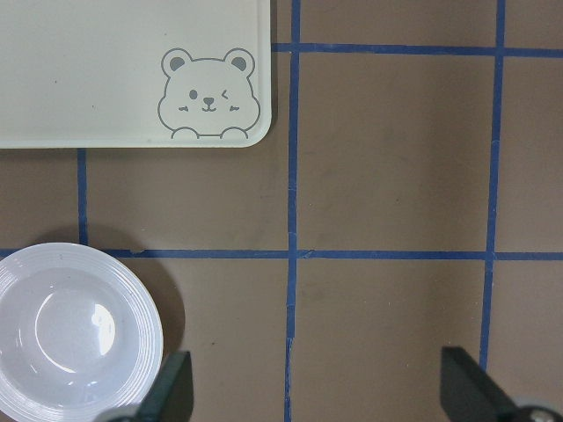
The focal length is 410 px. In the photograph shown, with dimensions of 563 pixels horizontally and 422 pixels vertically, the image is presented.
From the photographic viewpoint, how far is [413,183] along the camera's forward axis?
484mm

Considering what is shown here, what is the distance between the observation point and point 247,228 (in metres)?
0.484

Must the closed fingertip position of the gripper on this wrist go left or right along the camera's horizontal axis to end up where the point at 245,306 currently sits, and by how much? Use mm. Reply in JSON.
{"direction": "left", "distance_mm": 57}

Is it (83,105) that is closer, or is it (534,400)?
(83,105)

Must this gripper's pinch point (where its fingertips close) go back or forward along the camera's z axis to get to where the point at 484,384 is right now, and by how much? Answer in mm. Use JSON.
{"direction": "back", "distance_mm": 42}

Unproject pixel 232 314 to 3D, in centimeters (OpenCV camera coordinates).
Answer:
(-6.1, 12.5, 49.4)

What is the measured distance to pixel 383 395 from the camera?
507 mm

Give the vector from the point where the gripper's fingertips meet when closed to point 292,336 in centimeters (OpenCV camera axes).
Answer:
(-0.1, 9.5, 33.8)

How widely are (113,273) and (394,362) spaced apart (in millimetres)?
350

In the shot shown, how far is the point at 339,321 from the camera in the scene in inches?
19.59

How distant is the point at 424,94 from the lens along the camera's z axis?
47.5cm

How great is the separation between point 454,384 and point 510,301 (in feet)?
1.412

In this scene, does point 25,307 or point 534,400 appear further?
point 534,400

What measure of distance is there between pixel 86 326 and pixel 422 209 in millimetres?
421

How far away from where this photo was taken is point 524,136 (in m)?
0.482

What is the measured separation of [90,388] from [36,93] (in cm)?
34.6

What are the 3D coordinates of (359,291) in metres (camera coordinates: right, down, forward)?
(0.092, 0.097, 0.495)

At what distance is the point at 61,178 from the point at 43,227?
0.062 metres

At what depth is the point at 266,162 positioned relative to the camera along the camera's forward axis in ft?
1.567

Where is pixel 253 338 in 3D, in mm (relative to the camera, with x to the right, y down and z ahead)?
(-36, 155, 497)

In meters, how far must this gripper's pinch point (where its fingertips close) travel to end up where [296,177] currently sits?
0.335

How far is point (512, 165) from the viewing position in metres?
0.485

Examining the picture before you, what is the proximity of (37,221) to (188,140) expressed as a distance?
0.665 feet

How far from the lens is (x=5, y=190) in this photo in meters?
0.474
